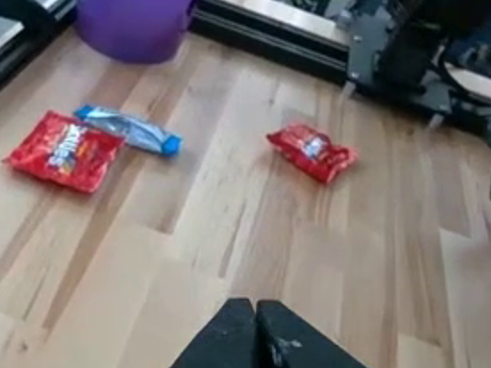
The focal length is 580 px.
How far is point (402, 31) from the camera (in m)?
0.623
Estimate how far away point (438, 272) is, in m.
0.478
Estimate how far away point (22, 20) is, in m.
0.547
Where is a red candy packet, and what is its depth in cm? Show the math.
Location: (66, 153)
Opposite edges: (27, 137), (106, 168)
Apparent span = sqrt((106 - 27)**2 + (168 - 137)**2) = 85 px
Real span ~ 6.8 cm
Depth = focal length * real span / apparent span = 580 * 6.8 / 85 = 46.4 cm
